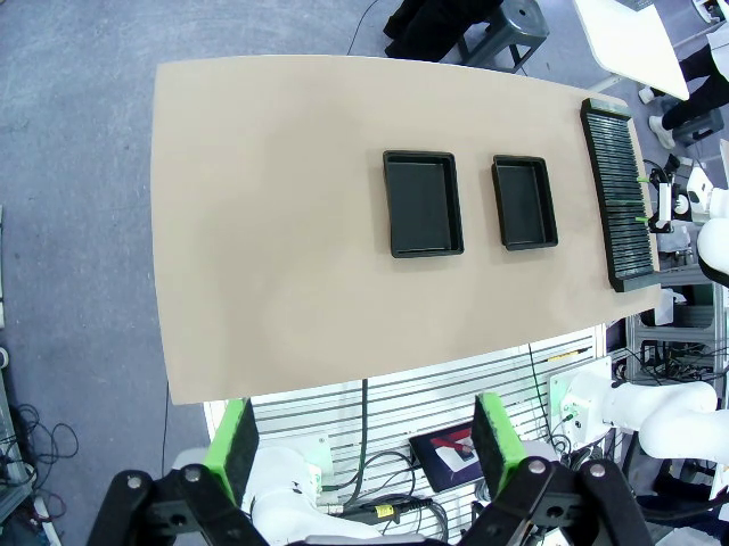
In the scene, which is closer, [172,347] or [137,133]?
[172,347]

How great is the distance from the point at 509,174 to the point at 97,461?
173.6 centimetres

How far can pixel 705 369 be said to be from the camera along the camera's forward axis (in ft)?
5.613

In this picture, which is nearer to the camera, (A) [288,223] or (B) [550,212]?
(A) [288,223]

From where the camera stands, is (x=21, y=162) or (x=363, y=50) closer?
(x=21, y=162)

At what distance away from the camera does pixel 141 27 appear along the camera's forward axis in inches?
52.81

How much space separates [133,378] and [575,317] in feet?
4.809

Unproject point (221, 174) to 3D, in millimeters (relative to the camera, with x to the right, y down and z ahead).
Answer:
(-236, -172, 635)

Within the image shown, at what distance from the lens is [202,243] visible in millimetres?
624

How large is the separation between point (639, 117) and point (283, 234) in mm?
2846

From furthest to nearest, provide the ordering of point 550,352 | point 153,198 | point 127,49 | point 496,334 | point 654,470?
1. point 654,470
2. point 127,49
3. point 550,352
4. point 496,334
5. point 153,198

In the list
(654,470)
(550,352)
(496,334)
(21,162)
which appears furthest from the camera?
(654,470)

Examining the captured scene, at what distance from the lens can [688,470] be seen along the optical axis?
7.041 ft

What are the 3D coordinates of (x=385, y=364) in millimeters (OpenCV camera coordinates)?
(36, 150, 706)

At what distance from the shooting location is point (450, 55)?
1745 millimetres

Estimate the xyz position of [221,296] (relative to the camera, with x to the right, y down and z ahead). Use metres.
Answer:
(-0.230, 0.028, 0.631)

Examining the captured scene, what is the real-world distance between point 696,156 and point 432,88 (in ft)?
10.776

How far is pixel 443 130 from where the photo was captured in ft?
2.478

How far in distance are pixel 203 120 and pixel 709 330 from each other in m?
2.078

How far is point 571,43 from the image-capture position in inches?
82.22

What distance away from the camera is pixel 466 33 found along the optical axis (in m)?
1.753

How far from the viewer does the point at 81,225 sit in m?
1.296

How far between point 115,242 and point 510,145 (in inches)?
53.69
